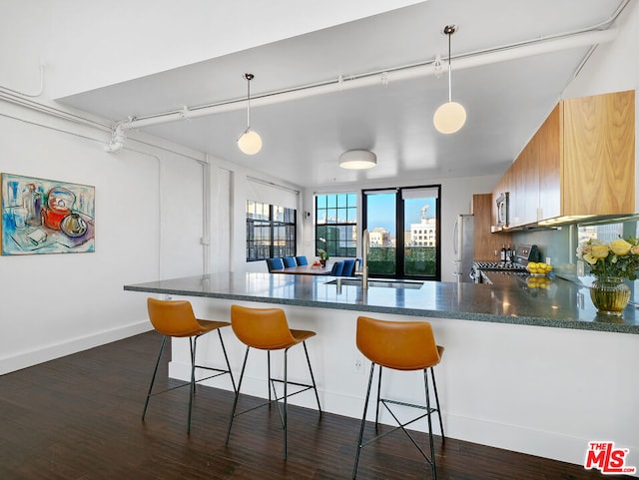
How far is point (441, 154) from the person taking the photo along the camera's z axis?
563 cm

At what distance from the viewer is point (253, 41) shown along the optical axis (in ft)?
8.15

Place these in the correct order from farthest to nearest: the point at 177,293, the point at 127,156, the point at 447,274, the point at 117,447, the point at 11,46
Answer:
the point at 447,274 → the point at 127,156 → the point at 11,46 → the point at 177,293 → the point at 117,447

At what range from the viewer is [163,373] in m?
3.22

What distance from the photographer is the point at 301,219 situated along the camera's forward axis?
9258 millimetres

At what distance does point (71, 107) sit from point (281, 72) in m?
2.56

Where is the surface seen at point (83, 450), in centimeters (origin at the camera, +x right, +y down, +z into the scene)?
(-145, 129, 206)

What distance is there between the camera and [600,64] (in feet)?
7.83

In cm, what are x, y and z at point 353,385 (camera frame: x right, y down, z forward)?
(25, 107, 246)

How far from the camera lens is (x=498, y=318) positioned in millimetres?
1740

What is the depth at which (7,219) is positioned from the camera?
10.6 feet

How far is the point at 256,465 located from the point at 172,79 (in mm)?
3115

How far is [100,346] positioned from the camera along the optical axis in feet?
13.3

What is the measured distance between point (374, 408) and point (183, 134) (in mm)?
4271

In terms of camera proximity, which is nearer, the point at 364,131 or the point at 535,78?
the point at 535,78

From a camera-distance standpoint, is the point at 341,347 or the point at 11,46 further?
the point at 11,46

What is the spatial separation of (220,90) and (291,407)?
292 cm

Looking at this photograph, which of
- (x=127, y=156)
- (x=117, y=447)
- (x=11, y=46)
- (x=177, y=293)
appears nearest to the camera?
(x=117, y=447)

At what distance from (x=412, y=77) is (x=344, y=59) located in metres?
0.56

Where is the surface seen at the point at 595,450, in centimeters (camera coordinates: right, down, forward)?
(155, 118, 189)

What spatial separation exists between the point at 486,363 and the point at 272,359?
1.58 m

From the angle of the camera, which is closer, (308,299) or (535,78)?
(308,299)

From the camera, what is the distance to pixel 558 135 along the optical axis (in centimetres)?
212
